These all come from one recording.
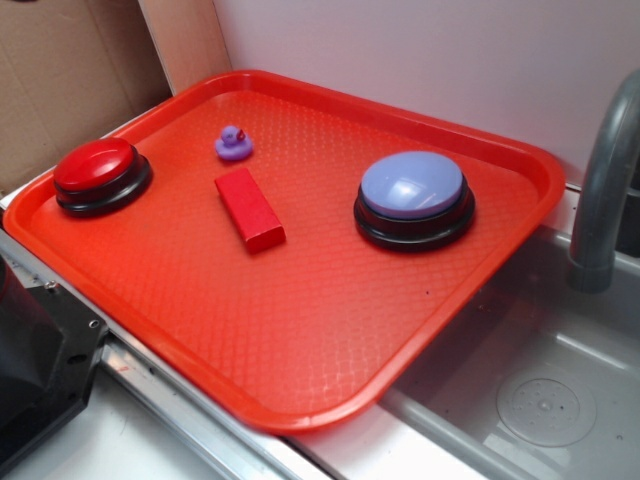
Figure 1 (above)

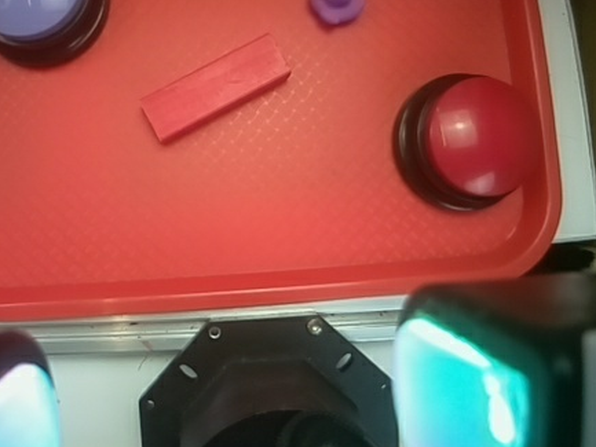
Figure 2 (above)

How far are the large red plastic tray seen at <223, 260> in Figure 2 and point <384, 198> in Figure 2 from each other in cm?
11.0 cm.
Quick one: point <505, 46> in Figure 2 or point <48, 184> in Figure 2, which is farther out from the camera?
Point <505, 46> in Figure 2.
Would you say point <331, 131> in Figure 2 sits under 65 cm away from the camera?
Yep.
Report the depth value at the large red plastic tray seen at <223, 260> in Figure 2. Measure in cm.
28.5 cm.
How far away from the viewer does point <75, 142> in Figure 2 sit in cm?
26.8 cm.
